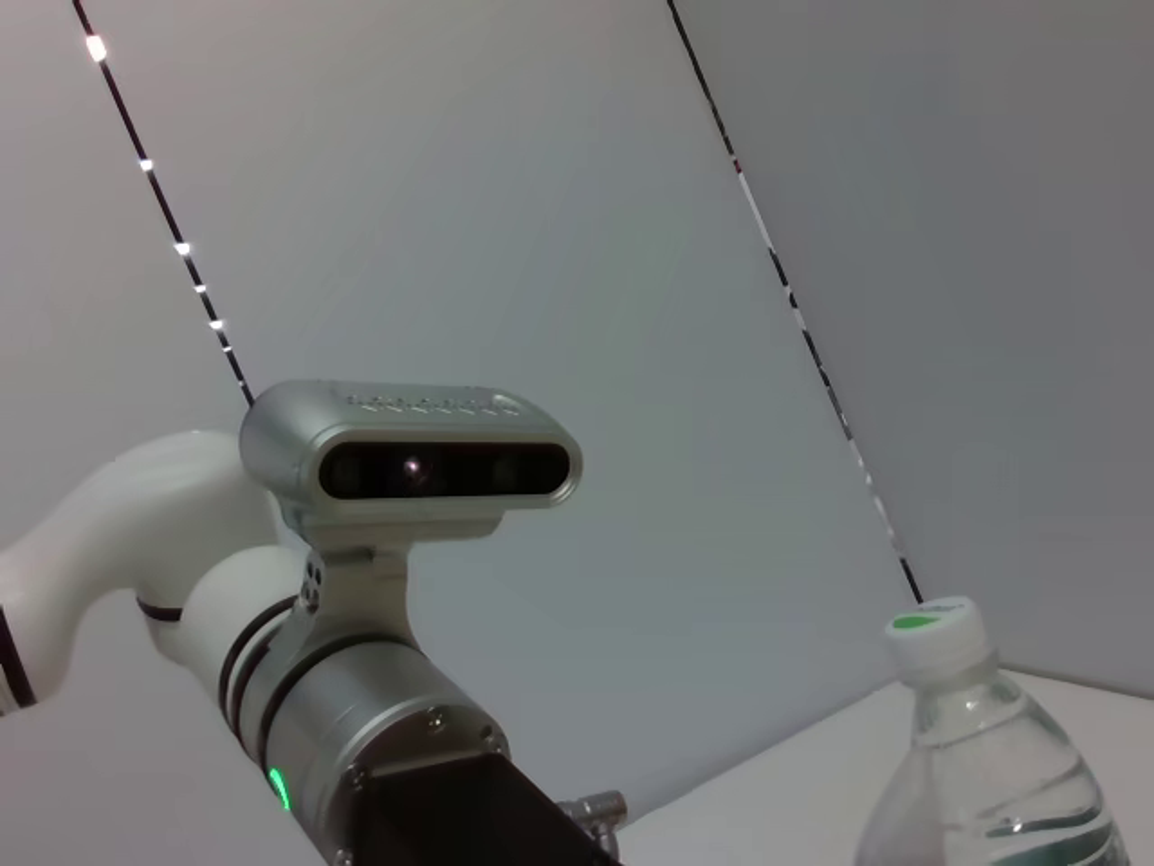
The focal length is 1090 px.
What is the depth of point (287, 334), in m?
0.737
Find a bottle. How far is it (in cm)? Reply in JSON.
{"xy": [992, 785], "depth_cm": 35.3}
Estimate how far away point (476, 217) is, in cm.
76.7
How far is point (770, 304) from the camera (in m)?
0.827
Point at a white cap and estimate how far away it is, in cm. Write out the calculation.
Pixel: (940, 639)
Edge pixels: (893, 655), (982, 624)
Size in pixels = √((982 - 893)² + (655 - 624)²) = 94 px
Physical size ≈ 3.0 cm
Depth = focal length × physical size / size in pixels = 1090 × 3.0 / 94 = 34.8 cm
